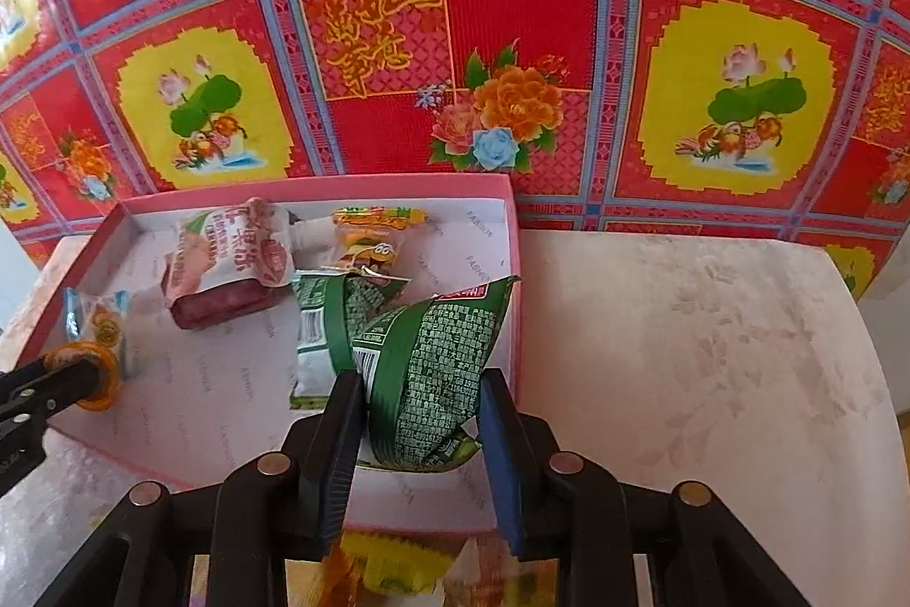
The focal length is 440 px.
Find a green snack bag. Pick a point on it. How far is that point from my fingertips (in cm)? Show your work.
Where the fingertips would meet: at (426, 389), depth ≈ 12.9 cm
Green snack bag: at (423, 355), depth ≈ 11.4 cm
Ahead = object depth − fingertip depth = 11.4 − 12.9 = -1.5 cm
Right of the fingertips ≈ -0.1 cm
Down from the fingertips ≈ -1.4 cm
Total distance = √(ahead² + right² + down²) = √((-1.5)² + (-0.1)² + (-1.4)²) = 2.1 cm
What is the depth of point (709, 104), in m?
0.165
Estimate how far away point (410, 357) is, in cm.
11.4
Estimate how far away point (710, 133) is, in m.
0.176
